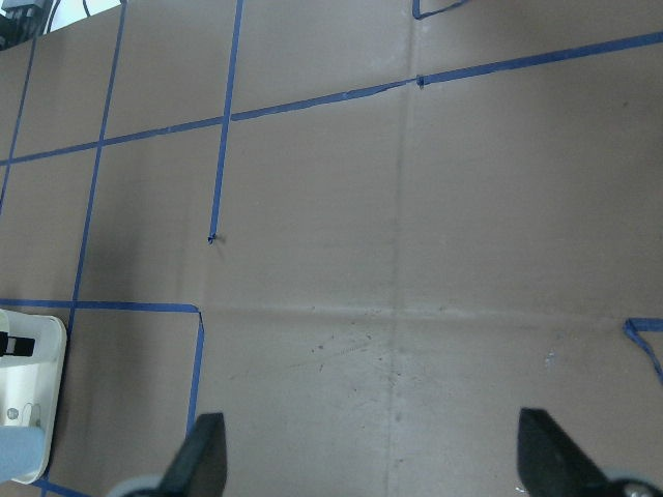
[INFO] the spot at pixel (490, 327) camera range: 41 cm
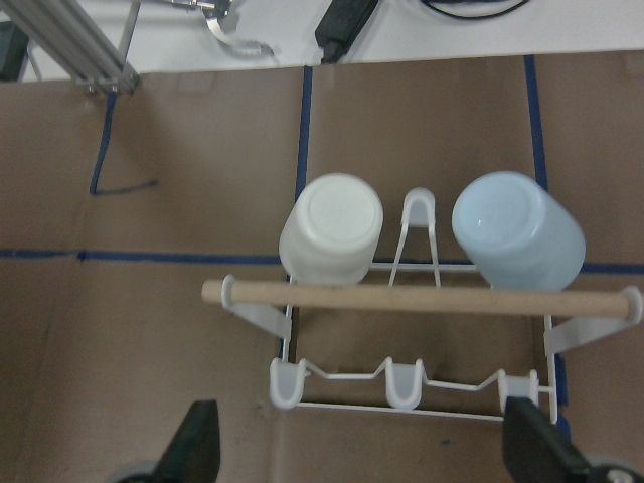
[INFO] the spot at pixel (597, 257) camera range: 42 cm
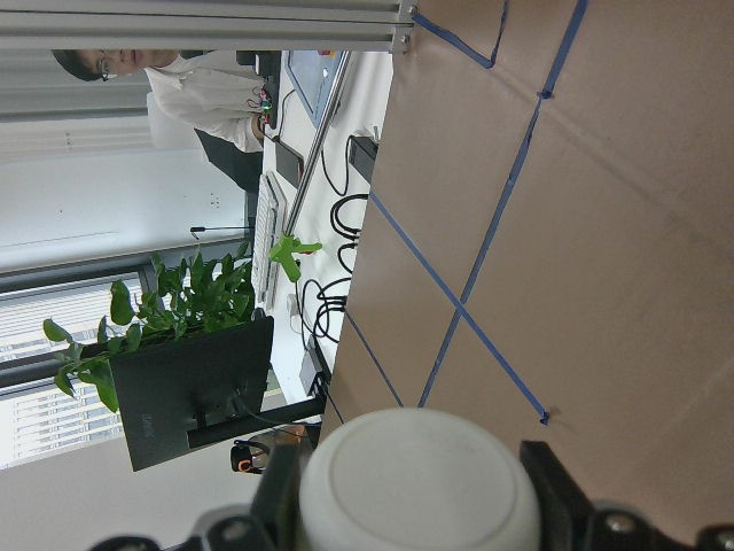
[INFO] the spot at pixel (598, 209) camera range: 42 cm
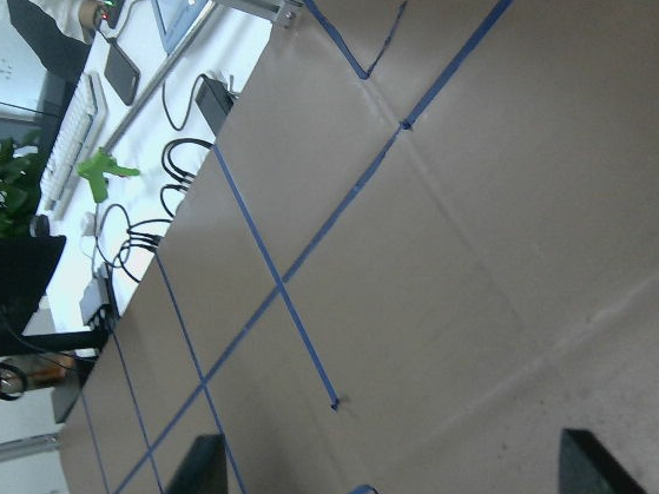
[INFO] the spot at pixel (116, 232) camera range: 120 cm
